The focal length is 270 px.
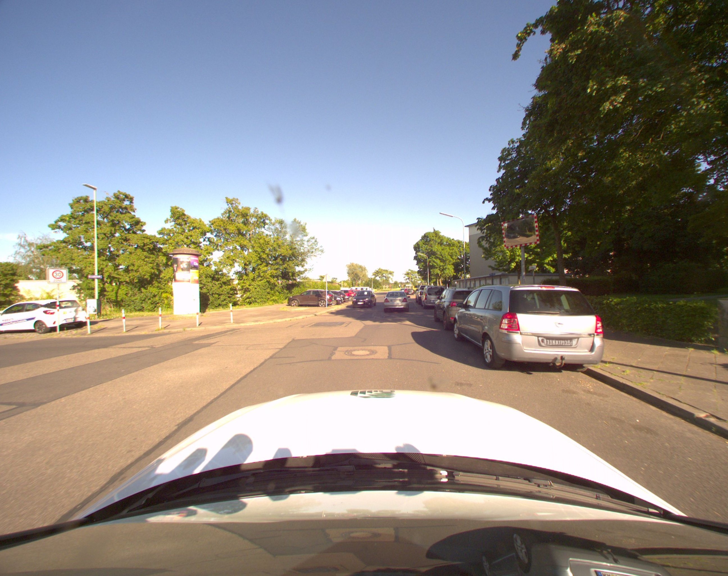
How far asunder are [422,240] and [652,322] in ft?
184

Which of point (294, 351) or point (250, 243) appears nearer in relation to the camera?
point (294, 351)

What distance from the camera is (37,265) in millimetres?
50349

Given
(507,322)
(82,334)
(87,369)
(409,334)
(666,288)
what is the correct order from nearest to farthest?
(507,322) → (87,369) → (409,334) → (82,334) → (666,288)

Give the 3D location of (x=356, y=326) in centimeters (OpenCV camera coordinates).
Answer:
(-53, 165, 1124)

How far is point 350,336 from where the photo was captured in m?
8.83

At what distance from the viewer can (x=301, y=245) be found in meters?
32.5

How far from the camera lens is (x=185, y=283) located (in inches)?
643

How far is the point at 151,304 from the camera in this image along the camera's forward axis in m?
21.4

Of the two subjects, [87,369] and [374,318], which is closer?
[87,369]

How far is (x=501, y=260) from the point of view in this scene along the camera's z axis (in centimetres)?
2333

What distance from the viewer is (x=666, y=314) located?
6595 mm

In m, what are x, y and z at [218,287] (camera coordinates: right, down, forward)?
(-12.75, 0.13, 23.10)

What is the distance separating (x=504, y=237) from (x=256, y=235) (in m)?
23.8

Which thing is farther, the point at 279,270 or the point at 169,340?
the point at 279,270

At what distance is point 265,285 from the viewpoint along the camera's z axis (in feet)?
87.1

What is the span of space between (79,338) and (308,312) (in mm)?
10957

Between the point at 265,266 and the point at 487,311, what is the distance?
92.9 ft

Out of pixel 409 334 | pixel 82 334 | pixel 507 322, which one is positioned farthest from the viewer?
pixel 82 334

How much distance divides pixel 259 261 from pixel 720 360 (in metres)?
27.6

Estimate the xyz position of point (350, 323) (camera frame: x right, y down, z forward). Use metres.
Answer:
(-0.84, 1.69, 12.51)

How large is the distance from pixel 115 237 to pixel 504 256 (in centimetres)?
2868

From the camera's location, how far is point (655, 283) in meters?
29.0
